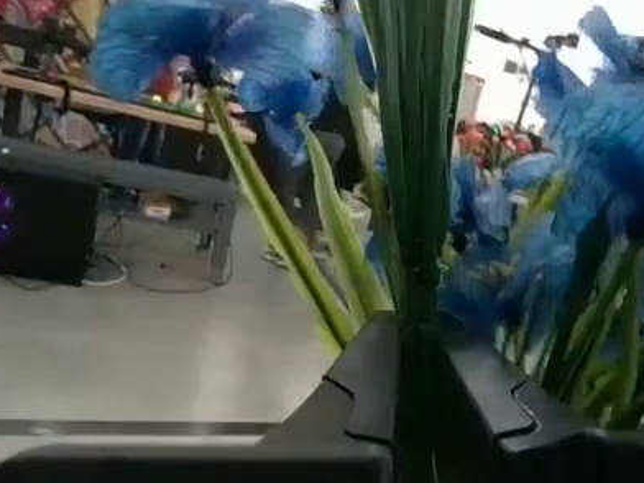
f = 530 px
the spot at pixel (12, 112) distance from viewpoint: 2.7 metres
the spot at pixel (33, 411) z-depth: 1.7 metres
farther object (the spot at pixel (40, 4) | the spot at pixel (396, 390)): the spot at pixel (40, 4)
